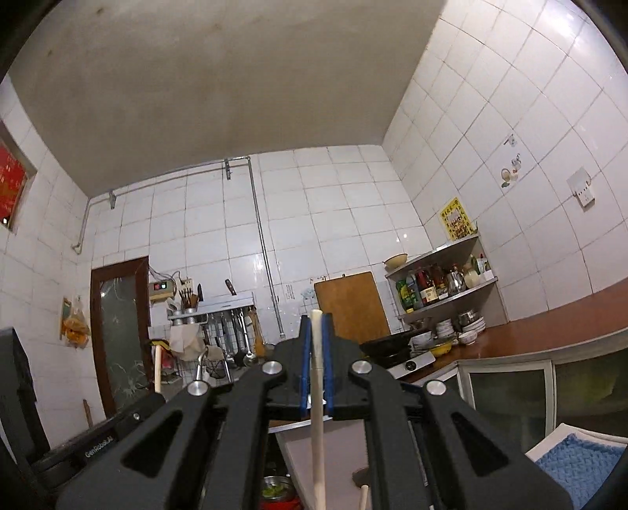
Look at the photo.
Okay, the surface at (x=436, y=138) versus the surface at (x=333, y=449): which one's closer to the camera? surface at (x=333, y=449)
Give the depth of the surface at (x=351, y=69) relative to the camera. In meters, please. A rough figure will do. Leave out the unit. 1.4
In this photo, does the surface at (x=394, y=175) lie less than 3.2 m from the point the shot was taken from? Answer yes or no. yes
The surface at (x=404, y=205) or the surface at (x=482, y=404), farther from camera? surface at (x=404, y=205)
how far away is the surface at (x=440, y=275) from the camera in this shot
In meters, please. A rough figure will do. Leave out the unit. 1.5
Quick check: how far is the surface at (x=440, y=275) from the surface at (x=482, y=404) (meters)? A rough figure will do. Leave out the unit. 1.0
What's the distance between the surface at (x=394, y=175) and the surface at (x=333, y=449) (meters)? A rough figure will do. Leave out the unit. 2.2
